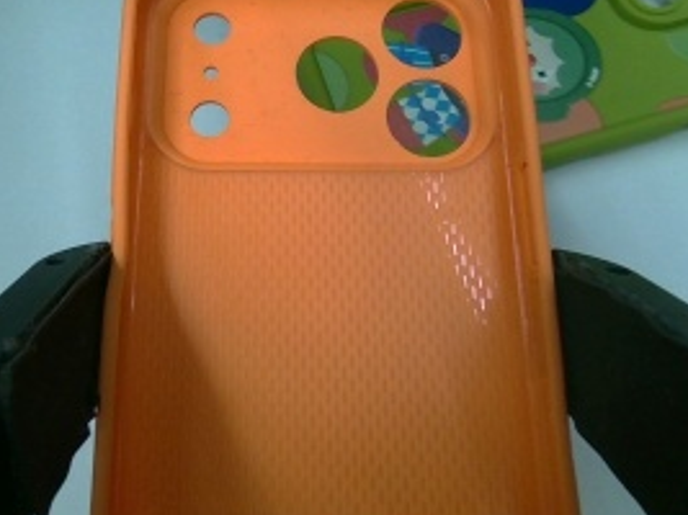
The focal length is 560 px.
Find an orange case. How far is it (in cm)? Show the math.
Pixel: (333, 408)
Opposite edges: (115, 235), (545, 233)
Span in the image = sqrt((545 - 115)^2 + (235 - 233)^2) = 430 px
Physical span ≈ 6.6 cm
Distance = focal length * physical span / span in the image = 560 * 6.6 / 430 = 8.6 cm
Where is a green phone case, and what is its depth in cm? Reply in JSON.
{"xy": [655, 47], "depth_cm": 18.5}
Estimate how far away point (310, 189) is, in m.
0.094
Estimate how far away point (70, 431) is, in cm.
7.2
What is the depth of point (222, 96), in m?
0.098
